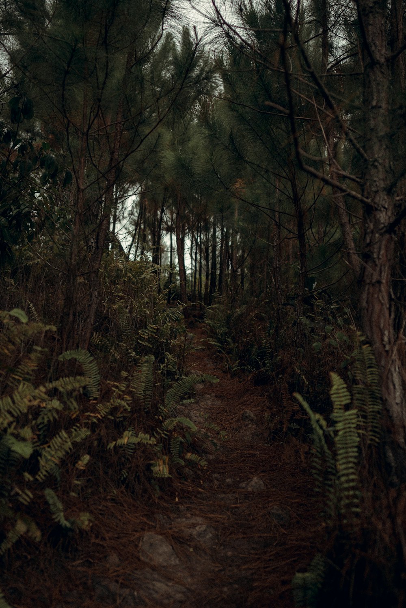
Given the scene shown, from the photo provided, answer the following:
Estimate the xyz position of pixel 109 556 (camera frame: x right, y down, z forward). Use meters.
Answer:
(-0.48, 1.30, 2.19)

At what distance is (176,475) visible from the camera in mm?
3020

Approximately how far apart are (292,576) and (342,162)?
199 inches

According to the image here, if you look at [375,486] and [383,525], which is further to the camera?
[375,486]

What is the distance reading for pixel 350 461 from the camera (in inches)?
89.4

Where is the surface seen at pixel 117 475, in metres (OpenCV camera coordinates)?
(-0.56, 1.12, 2.78)

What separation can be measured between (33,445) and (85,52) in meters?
2.97

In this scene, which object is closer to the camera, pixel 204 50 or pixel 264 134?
pixel 204 50

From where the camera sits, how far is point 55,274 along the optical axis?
454 cm

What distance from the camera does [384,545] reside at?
1722 millimetres

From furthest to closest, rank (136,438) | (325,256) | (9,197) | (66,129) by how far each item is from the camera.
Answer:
(325,256) → (9,197) → (66,129) → (136,438)

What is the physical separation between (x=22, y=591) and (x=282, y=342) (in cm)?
387

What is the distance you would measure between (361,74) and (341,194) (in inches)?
42.2

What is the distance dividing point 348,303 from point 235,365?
171 cm

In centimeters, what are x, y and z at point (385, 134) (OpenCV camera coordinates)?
(109, -101, 253)

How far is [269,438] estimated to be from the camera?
156 inches

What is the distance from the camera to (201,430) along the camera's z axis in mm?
3842

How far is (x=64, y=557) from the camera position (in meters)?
2.14

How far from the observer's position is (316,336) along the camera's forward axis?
4477 mm

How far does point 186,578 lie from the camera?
212cm

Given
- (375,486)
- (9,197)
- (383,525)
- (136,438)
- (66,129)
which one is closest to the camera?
(383,525)

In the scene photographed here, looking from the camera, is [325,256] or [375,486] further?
[325,256]

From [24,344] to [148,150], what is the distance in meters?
4.01
